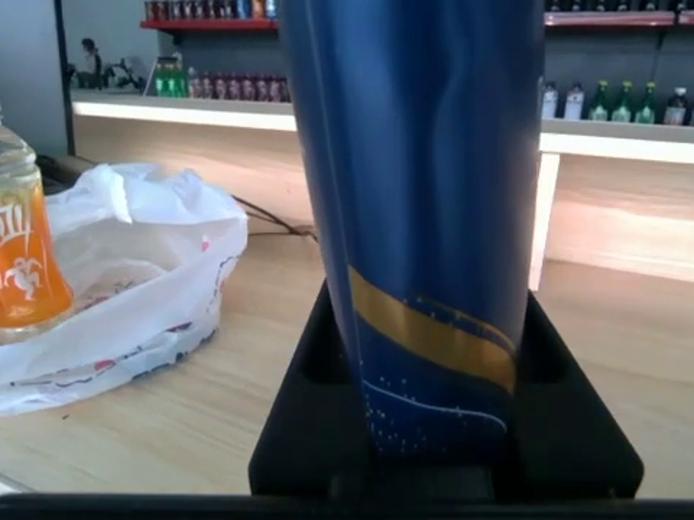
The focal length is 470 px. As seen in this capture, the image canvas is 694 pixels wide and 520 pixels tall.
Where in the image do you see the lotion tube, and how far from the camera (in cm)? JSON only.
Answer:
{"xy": [421, 217], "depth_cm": 5.3}

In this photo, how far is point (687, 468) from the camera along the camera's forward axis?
0.276 metres

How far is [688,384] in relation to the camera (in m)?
0.345

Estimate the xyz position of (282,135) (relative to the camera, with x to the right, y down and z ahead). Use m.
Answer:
(-0.087, -0.173, 0.668)

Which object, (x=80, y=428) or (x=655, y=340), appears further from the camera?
(x=655, y=340)

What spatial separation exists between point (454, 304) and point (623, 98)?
70.91 inches

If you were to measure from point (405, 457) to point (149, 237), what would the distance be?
49.5cm

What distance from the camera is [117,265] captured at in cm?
51.7

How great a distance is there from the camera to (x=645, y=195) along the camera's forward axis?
0.479 metres

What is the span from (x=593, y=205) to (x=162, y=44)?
207.7 centimetres

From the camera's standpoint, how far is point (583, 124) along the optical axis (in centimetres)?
47.9

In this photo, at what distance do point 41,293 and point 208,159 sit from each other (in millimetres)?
368

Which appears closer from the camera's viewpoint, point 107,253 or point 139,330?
point 139,330

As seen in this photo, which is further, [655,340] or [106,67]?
[106,67]

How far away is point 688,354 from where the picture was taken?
0.378 m

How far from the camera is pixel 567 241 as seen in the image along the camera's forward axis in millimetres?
539

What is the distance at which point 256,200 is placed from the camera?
738 millimetres

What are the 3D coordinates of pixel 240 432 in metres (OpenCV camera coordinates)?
(-0.070, 0.116, 0.324)
